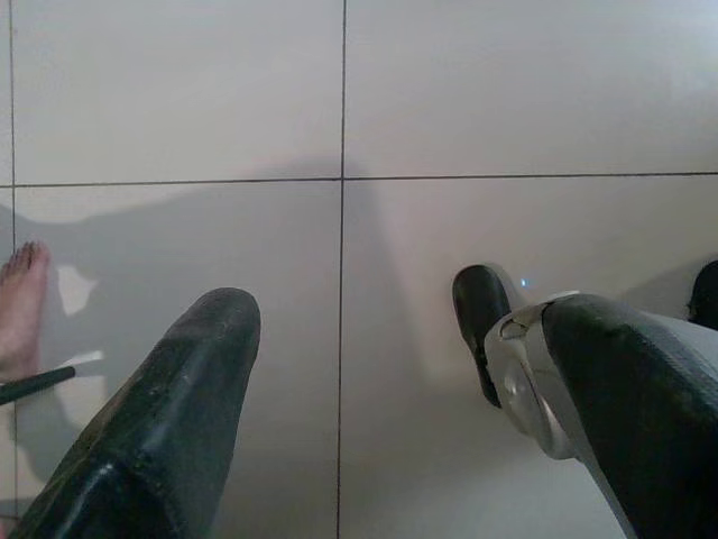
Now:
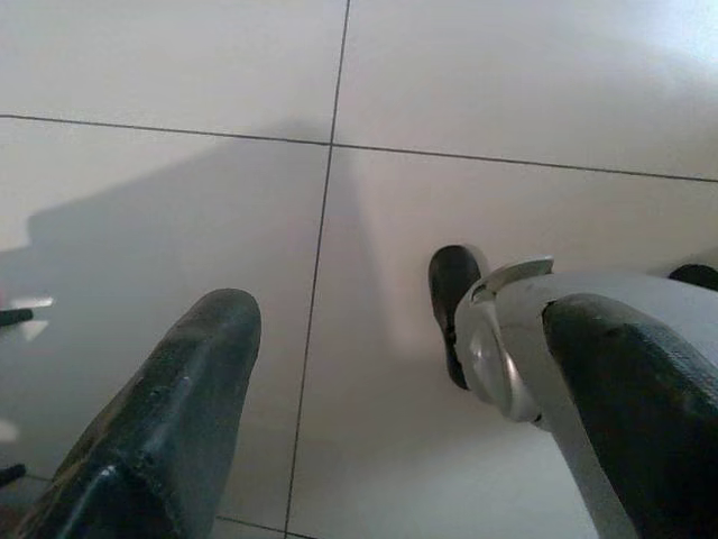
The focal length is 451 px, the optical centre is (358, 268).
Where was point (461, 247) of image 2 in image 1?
[483, 267]
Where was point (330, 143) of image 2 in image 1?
[341, 177]
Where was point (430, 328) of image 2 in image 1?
[460, 353]
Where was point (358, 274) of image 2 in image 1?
[383, 304]
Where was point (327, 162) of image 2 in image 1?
[339, 196]
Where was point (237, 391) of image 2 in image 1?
on the gripper
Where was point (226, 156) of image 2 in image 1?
[241, 200]
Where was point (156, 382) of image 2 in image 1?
on the gripper
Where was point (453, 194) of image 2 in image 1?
[471, 215]
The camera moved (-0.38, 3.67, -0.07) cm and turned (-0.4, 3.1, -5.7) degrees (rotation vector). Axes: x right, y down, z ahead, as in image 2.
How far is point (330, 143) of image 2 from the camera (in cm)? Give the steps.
Match in image 1: (341, 177)
Lens distortion: small
Corrected for the turn = (341, 177) rotated by (0.4, -3.1, 5.7) degrees = (326, 171)
Parallax in y = 171 - 143 = 28 px
Pixels from centre = 171 - 268 = -97 px
Depth = (focal length · move down - pixels from centre · move ahead) / parallax = (451 · 3.67 - (-97) · (-0.07)) / 28 = (1655.17 - 6.79) / 28 = 1648.38 / 28 = 58.9 cm
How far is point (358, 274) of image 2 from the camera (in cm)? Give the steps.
Match in image 1: (383, 304)
Lens distortion: small
Corrected for the turn = (383, 304) rotated by (0.4, -3.1, 5.7) degrees = (355, 302)
Parallax in y = 302 - 274 = 28 px
Pixels from centre = 302 - 268 = 34 px
Depth = (focal length · move down - pixels from centre · move ahead) / parallax = (451 · 3.67 - 34 · (-0.07)) / 28 = (1655.17 - (-2.38)) / 28 = 1657.55 / 28 = 59.2 cm
